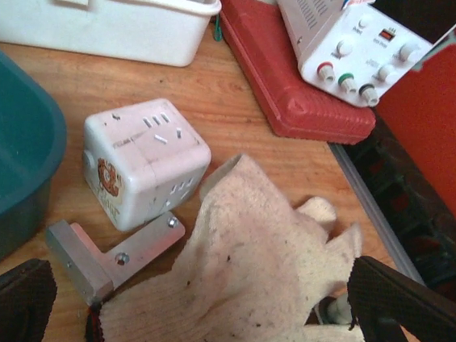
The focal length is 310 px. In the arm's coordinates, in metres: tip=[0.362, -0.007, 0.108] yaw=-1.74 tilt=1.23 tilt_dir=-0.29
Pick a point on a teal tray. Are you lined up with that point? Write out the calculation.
Teal tray: pixel (4, 129)
Going straight down, the gripper lands at: (150, 337)
Error right in the image: about -0.107 m
Error up in the image: about 0.106 m
Image right, in the arm's axes = (cos(yaw), sin(yaw)) = (cos(-1.74), sin(-1.74)) = (-0.168, -0.986)
Image up, in the arm's axes = (-sin(yaw), cos(yaw)) = (0.986, -0.168)
Move = error right * image right + error up * image up = -0.107 * (-0.168, -0.986) + 0.106 * (0.986, -0.168) = (0.122, 0.088) m
Target = tip + move = (0.362, -0.007) + (0.122, 0.088) = (0.484, 0.081) m
Distance to move = sqrt(0.122^2 + 0.088^2) = 0.150 m
Lined up (within 0.02 m)? 0.150 >= 0.02, so no
